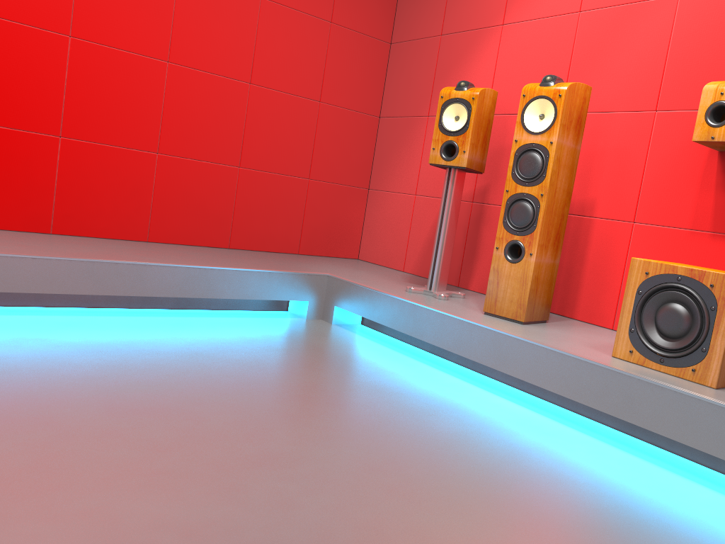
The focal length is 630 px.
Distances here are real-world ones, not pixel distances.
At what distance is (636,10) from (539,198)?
108 centimetres

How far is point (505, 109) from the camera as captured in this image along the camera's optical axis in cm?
347

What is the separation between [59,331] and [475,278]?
7.11 feet

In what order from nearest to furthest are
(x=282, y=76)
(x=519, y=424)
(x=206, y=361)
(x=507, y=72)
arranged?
(x=519, y=424), (x=206, y=361), (x=507, y=72), (x=282, y=76)

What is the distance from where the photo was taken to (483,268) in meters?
3.54

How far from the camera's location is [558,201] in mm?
2674

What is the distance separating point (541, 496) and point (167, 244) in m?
2.68

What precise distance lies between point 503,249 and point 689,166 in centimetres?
85

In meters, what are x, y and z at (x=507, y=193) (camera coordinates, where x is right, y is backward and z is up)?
(0.63, -2.71, 0.34)

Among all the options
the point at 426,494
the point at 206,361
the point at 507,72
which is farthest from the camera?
the point at 507,72

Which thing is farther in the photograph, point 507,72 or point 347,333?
point 507,72

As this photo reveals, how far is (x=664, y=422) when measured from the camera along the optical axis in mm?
1899

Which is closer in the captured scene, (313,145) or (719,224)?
(719,224)

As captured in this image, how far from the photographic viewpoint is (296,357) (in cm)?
254

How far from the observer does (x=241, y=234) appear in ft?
12.8

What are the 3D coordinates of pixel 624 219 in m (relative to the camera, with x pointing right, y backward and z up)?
(1.20, -2.88, 0.24)

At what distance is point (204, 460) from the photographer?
1488 millimetres

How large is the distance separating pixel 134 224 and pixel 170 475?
2.38m

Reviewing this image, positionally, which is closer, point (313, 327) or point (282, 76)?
point (313, 327)

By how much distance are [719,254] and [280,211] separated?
249 cm

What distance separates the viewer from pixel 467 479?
161 cm

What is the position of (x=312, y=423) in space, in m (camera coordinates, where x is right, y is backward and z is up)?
(-0.15, -1.83, -0.44)

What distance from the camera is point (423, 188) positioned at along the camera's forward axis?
396 centimetres
